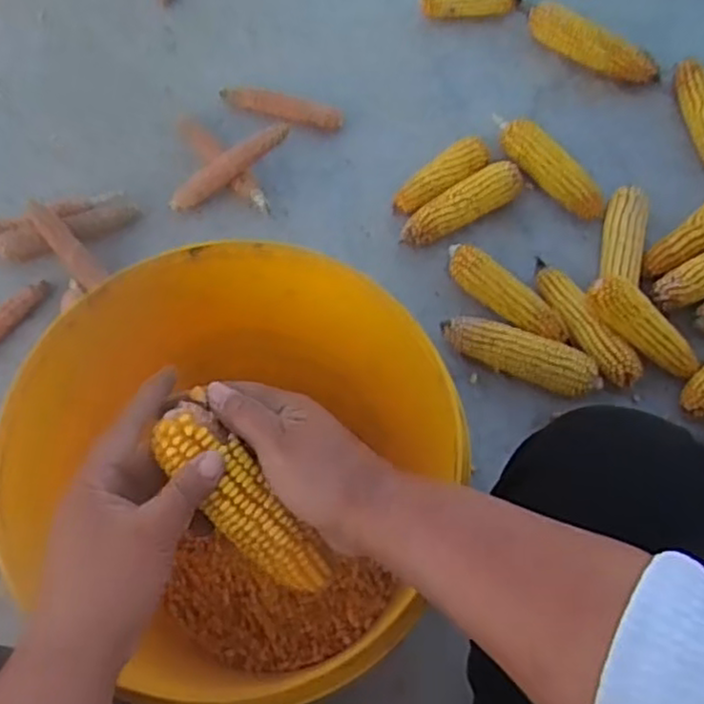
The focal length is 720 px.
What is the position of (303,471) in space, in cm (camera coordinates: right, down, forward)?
(-2.4, 5.9, 35.8)

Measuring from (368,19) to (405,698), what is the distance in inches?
35.27

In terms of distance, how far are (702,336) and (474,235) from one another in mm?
288

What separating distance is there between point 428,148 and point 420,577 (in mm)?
730

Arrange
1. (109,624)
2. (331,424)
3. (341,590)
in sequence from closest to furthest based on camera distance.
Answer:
1. (109,624)
2. (331,424)
3. (341,590)

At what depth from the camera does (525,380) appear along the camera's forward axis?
0.809m

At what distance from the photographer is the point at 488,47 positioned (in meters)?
1.037

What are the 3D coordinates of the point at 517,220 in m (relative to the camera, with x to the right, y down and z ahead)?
(0.208, -0.165, 0.908)

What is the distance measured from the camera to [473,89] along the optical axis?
1006 millimetres

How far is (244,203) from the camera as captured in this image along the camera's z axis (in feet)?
3.015

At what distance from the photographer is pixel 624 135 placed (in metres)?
0.986

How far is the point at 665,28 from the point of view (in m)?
1.120

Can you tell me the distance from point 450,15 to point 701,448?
85.4 cm

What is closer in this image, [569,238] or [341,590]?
[341,590]

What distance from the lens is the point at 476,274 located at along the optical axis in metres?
0.838

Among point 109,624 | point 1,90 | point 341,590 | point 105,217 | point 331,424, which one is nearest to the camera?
point 109,624

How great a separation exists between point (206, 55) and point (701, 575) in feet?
3.152

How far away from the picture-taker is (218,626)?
0.687m

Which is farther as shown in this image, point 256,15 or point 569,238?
point 256,15

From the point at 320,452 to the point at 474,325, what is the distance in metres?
0.473

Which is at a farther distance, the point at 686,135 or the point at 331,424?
the point at 686,135

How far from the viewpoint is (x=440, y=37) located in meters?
1.040

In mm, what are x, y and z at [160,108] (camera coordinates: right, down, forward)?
(-265, -338, 1002)
